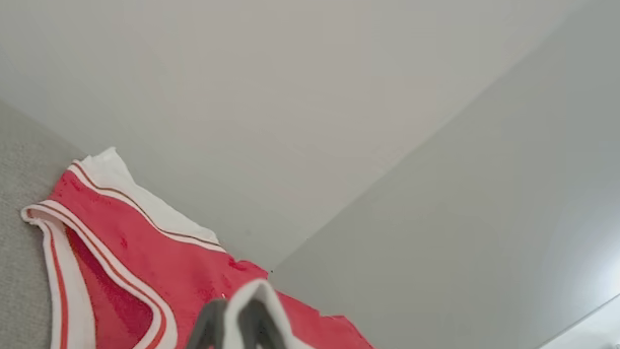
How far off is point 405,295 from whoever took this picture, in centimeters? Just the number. 105.8
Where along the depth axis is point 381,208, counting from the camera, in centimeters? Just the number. 90.5
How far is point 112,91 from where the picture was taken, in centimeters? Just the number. 61.5
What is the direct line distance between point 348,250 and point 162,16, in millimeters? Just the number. 526
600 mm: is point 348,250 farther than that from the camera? Yes
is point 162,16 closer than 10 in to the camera No
